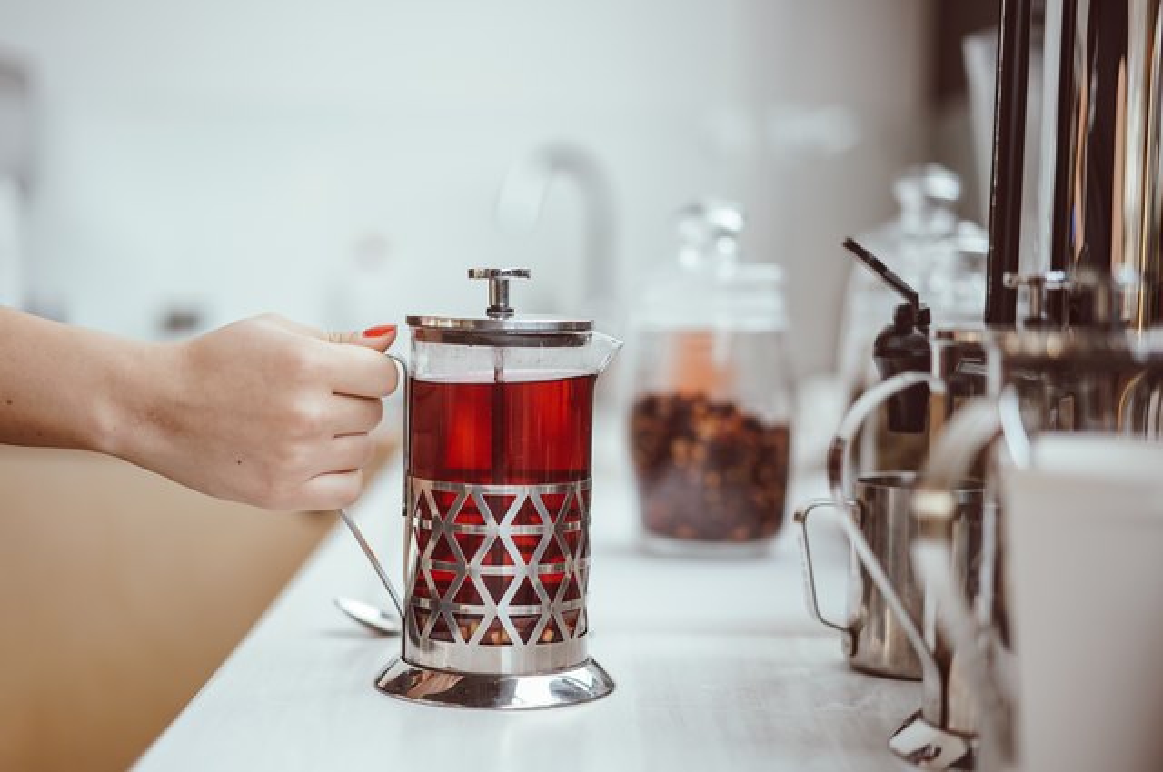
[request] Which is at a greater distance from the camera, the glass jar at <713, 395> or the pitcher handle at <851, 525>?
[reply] The glass jar.
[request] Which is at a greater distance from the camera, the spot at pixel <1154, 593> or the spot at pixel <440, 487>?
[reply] The spot at pixel <440, 487>.
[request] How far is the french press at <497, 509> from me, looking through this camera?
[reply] 100.4 cm.
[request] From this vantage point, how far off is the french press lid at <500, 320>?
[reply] 98.2 cm.
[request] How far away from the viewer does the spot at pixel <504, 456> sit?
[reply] 100.5 cm.
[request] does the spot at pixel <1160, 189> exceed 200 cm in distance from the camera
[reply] Nope.
